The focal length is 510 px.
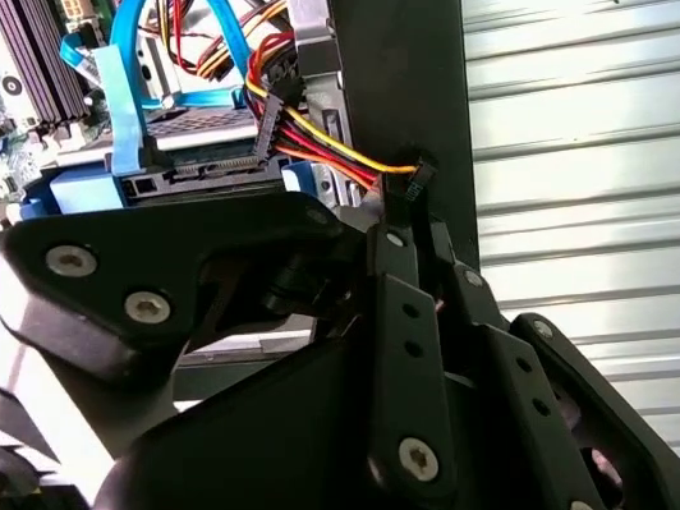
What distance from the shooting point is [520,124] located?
1.024 feet

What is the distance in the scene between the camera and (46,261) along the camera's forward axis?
7.1 centimetres

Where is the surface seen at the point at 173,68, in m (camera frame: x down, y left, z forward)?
(-0.116, 0.103, 0.317)

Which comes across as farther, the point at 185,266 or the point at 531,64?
the point at 531,64

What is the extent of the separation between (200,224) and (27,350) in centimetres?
3.4

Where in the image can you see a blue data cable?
(125, 31)

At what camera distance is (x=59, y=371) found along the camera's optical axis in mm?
69

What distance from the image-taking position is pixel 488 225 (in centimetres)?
34.8

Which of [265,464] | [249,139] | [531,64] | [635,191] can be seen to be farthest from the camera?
[635,191]

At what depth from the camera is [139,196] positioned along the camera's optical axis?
19.6 centimetres

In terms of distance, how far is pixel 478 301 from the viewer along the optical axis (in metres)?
0.12

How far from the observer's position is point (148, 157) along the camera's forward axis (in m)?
0.14

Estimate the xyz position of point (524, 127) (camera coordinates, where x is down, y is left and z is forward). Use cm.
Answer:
(-8.1, -11.7, 31.3)

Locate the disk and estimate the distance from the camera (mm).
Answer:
(194, 128), 199 mm

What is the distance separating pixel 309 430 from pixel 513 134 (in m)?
0.29

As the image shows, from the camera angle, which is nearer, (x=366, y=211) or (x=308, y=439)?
(x=308, y=439)

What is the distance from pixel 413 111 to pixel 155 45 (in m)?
0.23

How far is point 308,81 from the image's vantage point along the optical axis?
0.15m
